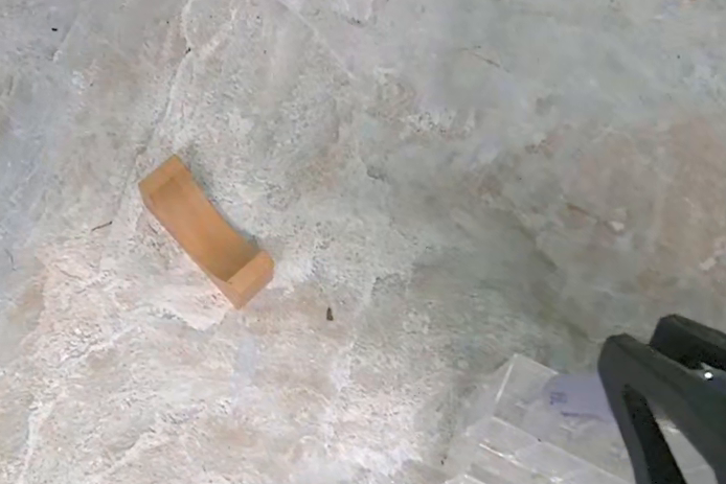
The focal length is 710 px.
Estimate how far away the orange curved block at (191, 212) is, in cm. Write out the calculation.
Physical span ≈ 7.9 cm
Opposite edges: (154, 170), (260, 291)
Span in pixels = √((260 - 154)² + (291 - 170)²) = 161 px
Depth = focal length · physical span / span in pixels = 710 · 7.9 / 161 = 34.8 cm
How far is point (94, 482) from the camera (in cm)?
33.4
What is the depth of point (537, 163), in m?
0.406
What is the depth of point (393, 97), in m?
0.411
